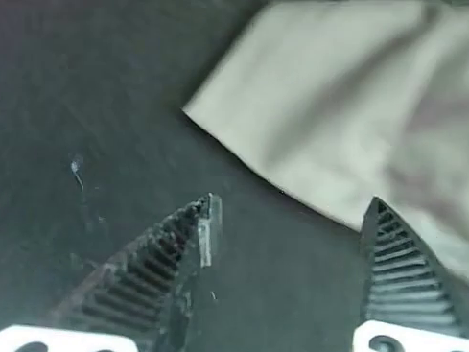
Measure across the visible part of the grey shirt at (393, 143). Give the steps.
Real size ≈ 12.3 cm
Endpoints: (352, 228), (460, 6)
Size in the image = √((460 − 352)² + (228 − 6)²) = 247 px
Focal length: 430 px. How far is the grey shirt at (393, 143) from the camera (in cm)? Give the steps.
Distance from the camera = focal length × real size / size in the image = 430 × 12.3 / 247 = 21.4 cm
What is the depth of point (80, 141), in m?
0.23
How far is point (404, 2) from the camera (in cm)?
21.3
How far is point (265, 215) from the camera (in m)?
0.24
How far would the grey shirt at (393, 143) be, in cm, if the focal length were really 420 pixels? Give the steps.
Distance from the camera = focal length × real size / size in the image = 420 × 12.3 / 247 = 20.9 cm
